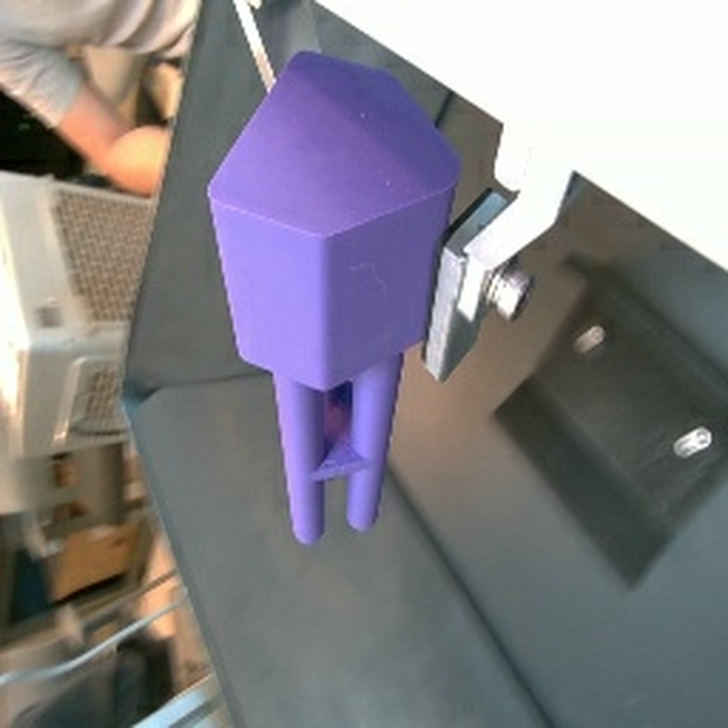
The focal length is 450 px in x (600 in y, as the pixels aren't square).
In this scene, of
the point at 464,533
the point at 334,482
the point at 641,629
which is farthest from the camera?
the point at 334,482

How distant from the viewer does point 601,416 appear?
0.998 feet

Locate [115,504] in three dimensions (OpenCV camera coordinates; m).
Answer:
(-1.047, 0.460, 1.919)

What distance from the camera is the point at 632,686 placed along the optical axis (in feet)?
0.999

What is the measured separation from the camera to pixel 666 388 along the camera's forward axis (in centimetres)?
27.8

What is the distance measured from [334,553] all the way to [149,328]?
0.899ft

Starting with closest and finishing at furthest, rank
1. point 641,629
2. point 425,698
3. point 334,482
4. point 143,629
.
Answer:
point 641,629 < point 425,698 < point 334,482 < point 143,629

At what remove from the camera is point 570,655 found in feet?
1.087

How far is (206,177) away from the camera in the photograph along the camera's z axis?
0.419 meters

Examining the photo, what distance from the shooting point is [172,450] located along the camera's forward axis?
0.482 metres

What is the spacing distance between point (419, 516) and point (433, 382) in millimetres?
97

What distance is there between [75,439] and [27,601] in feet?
6.706

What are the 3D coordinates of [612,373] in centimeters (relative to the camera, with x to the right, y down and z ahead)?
(17.4, 0.5, 29.9)

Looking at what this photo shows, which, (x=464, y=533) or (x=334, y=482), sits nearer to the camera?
(x=464, y=533)

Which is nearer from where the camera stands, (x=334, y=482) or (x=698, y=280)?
(x=698, y=280)

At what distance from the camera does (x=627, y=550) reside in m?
0.278

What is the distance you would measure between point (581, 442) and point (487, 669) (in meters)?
0.159

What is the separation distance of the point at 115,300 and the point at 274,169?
45.16 inches

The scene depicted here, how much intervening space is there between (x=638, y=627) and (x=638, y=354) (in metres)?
0.141

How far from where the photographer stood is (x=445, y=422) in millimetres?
396

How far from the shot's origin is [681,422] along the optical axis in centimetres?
27.4

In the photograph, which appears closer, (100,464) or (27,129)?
(100,464)

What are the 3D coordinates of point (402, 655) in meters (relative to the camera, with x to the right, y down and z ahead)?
(0.039, 0.183, 0.369)
